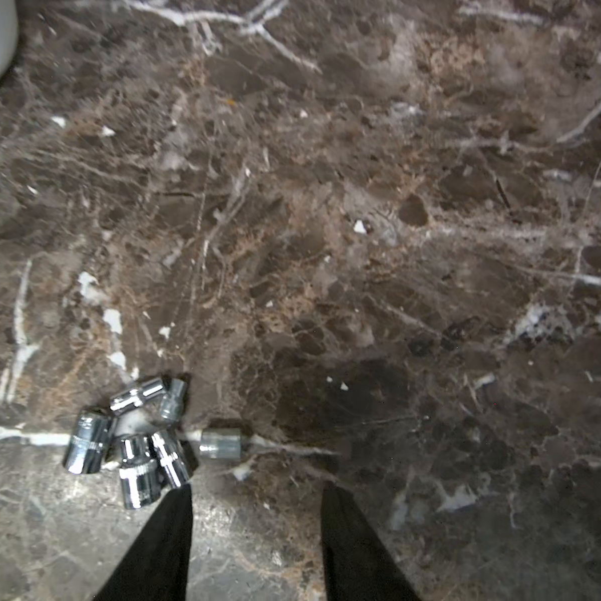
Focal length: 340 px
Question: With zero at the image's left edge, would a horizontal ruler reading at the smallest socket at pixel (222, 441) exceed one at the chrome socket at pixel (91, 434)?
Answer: yes

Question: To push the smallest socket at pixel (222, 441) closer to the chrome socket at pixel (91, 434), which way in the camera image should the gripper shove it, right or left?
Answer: left

